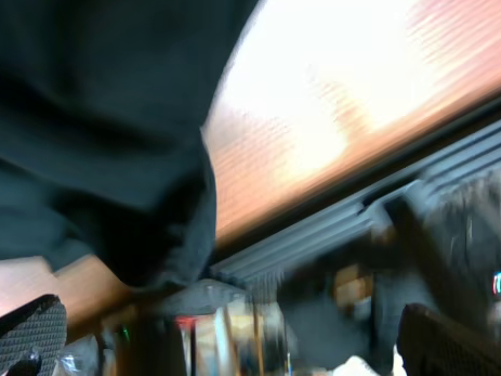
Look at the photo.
how far from the black cloth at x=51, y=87 are the gripper tips right now
The black cloth is 4.8 in away.
